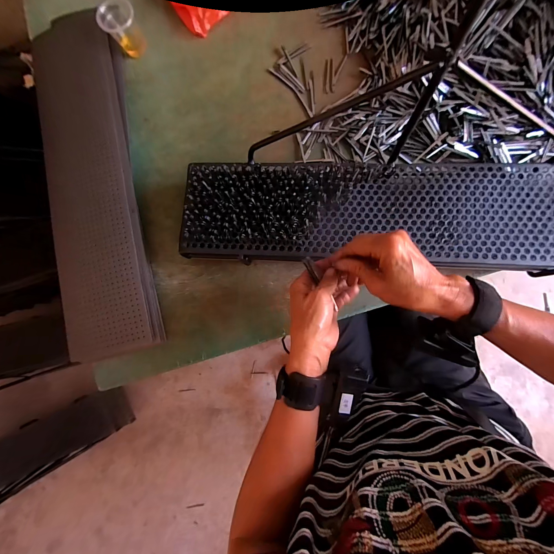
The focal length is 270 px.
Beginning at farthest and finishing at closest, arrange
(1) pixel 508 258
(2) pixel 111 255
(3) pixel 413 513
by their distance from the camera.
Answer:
(2) pixel 111 255
(1) pixel 508 258
(3) pixel 413 513

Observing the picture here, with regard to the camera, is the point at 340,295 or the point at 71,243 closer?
the point at 340,295

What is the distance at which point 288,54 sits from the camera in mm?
481

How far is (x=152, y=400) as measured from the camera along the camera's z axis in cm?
101.2

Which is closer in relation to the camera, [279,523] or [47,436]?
[279,523]

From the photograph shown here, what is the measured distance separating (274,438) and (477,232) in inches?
14.31

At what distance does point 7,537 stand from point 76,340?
1.171 m

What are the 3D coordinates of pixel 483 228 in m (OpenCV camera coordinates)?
(0.279, -0.066, 0.356)

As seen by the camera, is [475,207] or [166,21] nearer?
[475,207]

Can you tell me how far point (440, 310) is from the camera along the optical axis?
0.262 metres

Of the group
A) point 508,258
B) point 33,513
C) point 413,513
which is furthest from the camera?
point 33,513

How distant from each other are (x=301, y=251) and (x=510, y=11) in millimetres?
443

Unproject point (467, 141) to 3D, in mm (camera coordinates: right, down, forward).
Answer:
(296, -211, 405)

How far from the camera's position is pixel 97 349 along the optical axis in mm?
444

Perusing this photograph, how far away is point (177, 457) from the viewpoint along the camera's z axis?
98.3 cm

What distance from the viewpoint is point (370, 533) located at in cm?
19.8

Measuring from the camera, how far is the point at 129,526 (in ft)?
3.221

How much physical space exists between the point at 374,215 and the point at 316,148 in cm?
17.4

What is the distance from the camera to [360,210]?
0.381 meters

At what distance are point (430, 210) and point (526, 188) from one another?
0.127 m

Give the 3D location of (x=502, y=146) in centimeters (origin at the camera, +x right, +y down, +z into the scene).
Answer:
(34.8, -20.1, 40.1)

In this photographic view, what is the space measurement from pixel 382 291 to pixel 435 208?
18.4 centimetres

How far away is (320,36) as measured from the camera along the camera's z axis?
0.479 m
